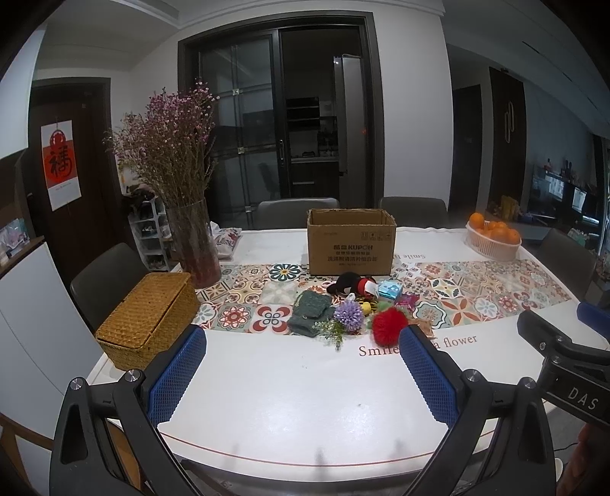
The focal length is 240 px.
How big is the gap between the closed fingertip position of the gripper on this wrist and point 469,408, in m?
0.098

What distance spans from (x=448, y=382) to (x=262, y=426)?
332 millimetres

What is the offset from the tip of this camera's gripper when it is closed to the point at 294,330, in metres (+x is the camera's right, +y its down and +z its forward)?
(-0.016, 0.112, 0.342)

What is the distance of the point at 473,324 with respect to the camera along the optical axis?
1.390 feet

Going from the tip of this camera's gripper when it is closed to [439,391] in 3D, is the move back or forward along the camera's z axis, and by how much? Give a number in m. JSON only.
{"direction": "back", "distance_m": 0.063}

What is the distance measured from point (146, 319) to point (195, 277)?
0.249m

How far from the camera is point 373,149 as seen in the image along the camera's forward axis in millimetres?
1534

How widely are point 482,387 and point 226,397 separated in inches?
15.42

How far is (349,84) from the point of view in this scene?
4.785 ft

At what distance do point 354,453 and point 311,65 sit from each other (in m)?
4.098

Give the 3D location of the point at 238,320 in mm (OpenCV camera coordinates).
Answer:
(-145, 140, 511)

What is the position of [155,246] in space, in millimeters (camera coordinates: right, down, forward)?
(-1319, -115, 1811)

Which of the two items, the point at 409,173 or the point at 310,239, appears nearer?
the point at 310,239

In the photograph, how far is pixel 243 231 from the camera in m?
0.993

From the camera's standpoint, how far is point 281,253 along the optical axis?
79.4cm

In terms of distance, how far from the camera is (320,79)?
2826 mm

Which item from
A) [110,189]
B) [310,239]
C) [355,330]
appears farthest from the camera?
[110,189]

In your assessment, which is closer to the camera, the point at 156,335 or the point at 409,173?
the point at 156,335

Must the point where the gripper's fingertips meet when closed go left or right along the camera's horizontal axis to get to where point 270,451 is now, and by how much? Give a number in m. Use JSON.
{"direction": "left", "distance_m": 0.045}

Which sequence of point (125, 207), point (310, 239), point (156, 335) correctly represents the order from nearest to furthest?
1. point (156, 335)
2. point (310, 239)
3. point (125, 207)

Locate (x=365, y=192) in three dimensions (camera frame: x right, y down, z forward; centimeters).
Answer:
(53.9, -57.1, 188.1)

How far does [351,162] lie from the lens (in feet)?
5.836

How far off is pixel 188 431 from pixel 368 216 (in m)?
0.705

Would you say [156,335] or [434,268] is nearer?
[156,335]

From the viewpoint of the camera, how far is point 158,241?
1779 mm

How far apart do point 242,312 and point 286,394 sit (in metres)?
0.244

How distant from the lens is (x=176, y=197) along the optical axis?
501 mm
